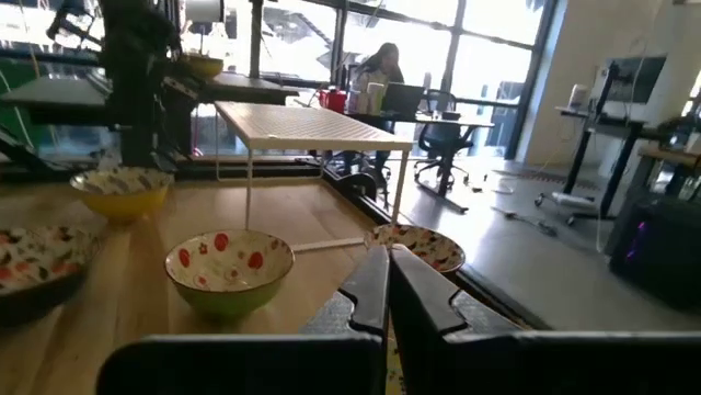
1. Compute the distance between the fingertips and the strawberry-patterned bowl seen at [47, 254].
41cm
